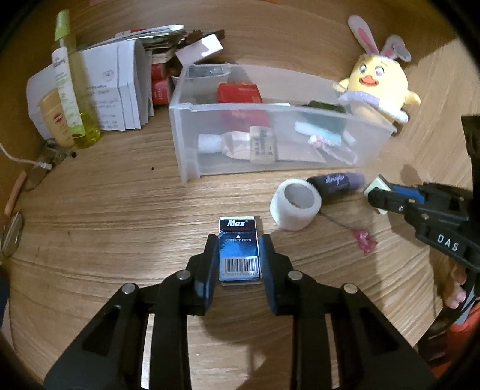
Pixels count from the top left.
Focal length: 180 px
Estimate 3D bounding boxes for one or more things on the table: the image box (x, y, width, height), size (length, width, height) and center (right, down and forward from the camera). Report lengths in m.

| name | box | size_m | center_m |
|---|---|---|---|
| white tape roll | [270, 178, 51, 53] | [0.039, 0.036, 0.025] | [0.045, 0.010, 0.148] |

